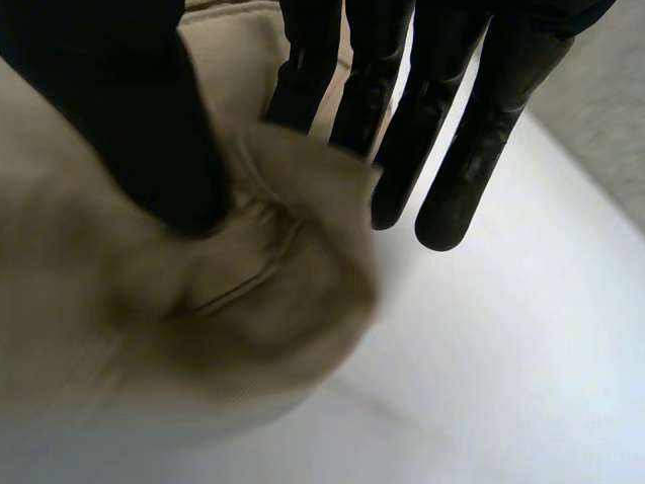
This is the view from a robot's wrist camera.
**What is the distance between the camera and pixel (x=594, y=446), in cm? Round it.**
18 cm

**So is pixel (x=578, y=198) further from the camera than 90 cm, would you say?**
No

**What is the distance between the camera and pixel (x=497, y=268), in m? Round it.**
0.22 m

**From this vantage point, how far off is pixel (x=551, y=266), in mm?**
262 mm

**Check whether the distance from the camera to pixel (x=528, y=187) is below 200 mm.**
No

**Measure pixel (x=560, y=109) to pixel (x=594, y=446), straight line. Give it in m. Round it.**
0.46 m

